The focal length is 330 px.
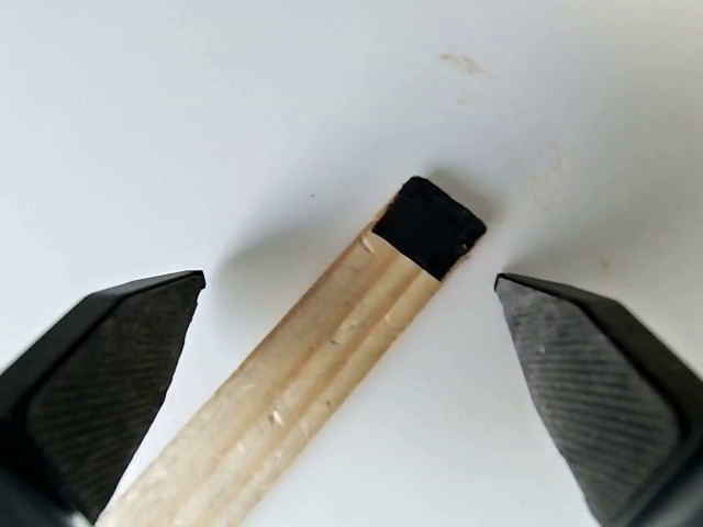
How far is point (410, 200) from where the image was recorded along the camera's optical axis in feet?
0.32

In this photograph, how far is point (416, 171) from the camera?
0.10 metres

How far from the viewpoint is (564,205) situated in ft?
0.34

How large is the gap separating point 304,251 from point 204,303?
34 mm

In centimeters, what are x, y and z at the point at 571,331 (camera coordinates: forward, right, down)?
(6.7, 4.5, 1.2)

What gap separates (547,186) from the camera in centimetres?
10.3

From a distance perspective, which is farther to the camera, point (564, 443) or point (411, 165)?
point (411, 165)

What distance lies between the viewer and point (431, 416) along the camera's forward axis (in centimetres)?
9.7

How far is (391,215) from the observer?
0.318 feet

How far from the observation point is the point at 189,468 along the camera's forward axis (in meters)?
0.09

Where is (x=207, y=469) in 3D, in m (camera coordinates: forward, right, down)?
(0.092, -0.039, 0.055)

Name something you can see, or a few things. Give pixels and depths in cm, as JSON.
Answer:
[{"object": "black end cap", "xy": [428, 225], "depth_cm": 9.6}]

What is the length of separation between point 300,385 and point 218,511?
0.132 feet

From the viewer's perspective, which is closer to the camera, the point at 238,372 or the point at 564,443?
the point at 564,443

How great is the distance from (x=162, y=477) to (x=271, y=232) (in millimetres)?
76

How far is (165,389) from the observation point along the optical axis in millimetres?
79

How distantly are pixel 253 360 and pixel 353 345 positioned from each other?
2.9 centimetres
